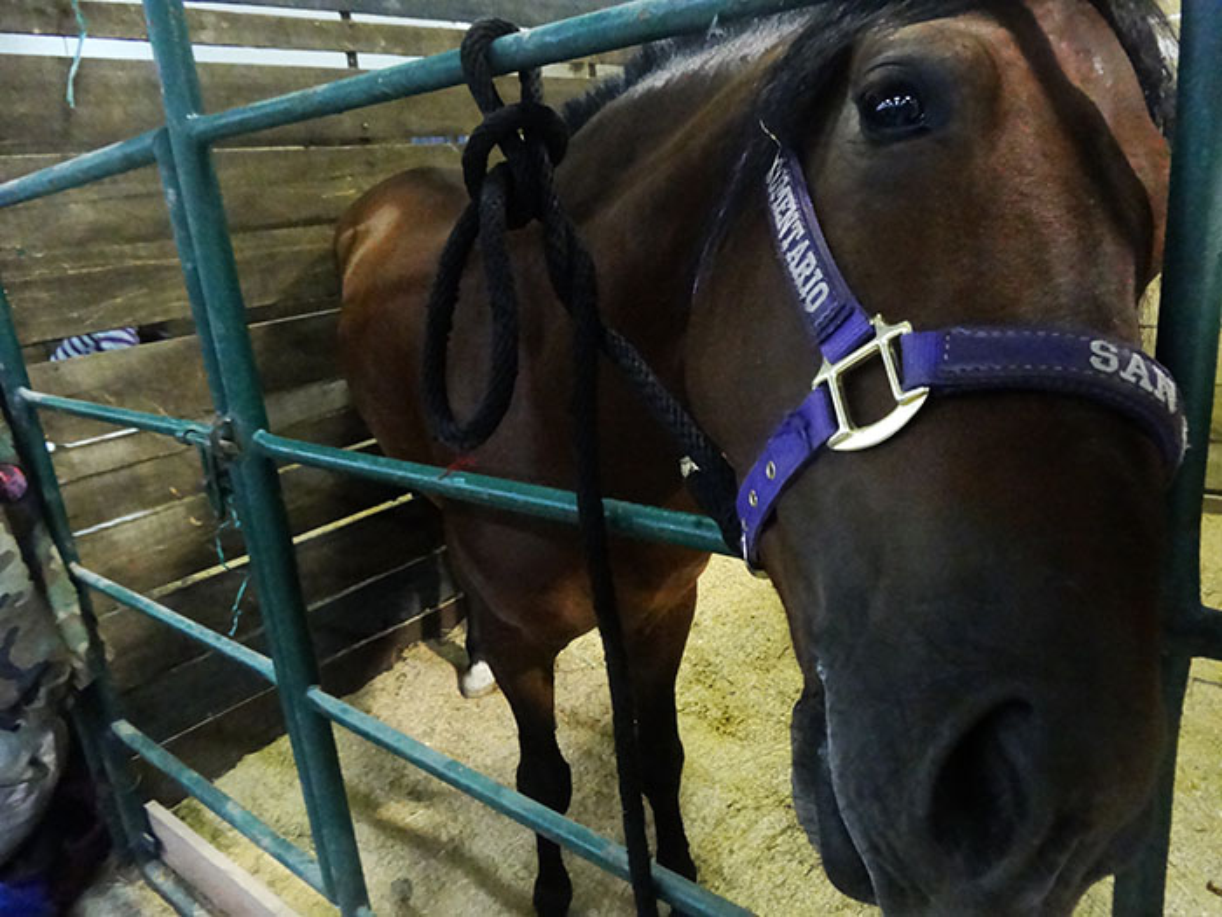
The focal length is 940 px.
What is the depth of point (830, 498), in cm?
56.2
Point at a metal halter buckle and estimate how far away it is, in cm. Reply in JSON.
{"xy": [901, 397], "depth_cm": 52.5}
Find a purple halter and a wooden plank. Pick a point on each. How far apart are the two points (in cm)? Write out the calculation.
Purple halter: pixel (924, 365), depth ~ 51.7 cm
Wooden plank: pixel (318, 587), depth ~ 196.7 cm
Offset in the image plane ~ 84.7 cm
Depth offset = 196.7 - 51.7 = 145.0 cm
Straight-line distance = sqrt(offset in the image plane**2 + depth offset**2) = sqrt(84.7**2 + 145.0**2) = 167.9 cm
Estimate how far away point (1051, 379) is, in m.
0.492
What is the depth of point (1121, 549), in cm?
48.1
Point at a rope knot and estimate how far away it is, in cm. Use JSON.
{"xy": [522, 156], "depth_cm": 75.3}
